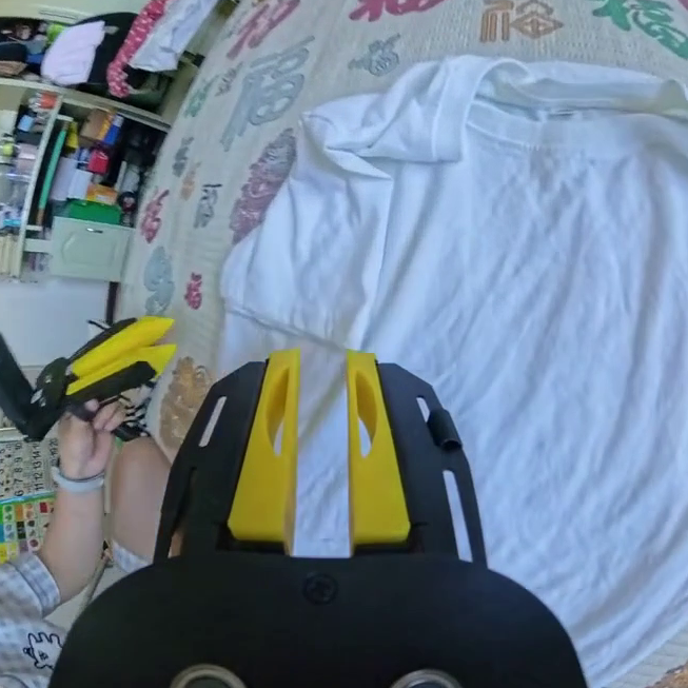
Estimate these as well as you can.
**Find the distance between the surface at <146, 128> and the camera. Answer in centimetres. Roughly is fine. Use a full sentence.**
The distance between the camera and the surface at <146, 128> comes out to 132 cm.

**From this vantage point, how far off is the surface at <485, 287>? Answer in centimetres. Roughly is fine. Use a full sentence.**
The distance between the camera and the surface at <485, 287> comes out to 16 cm.

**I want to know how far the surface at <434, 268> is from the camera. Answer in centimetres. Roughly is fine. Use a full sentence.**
The distance between the camera and the surface at <434, 268> comes out to 18 cm.

